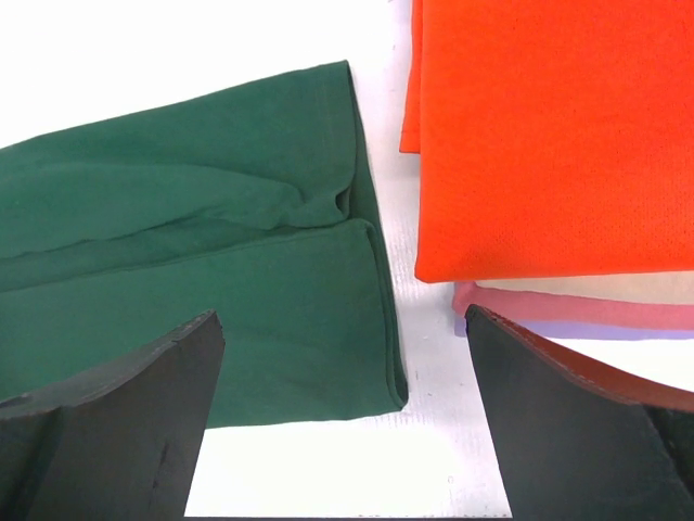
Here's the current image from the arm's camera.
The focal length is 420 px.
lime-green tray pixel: Not in frame.
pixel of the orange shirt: (552, 141)
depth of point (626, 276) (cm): 19.7
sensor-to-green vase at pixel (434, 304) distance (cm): Green vase not found.
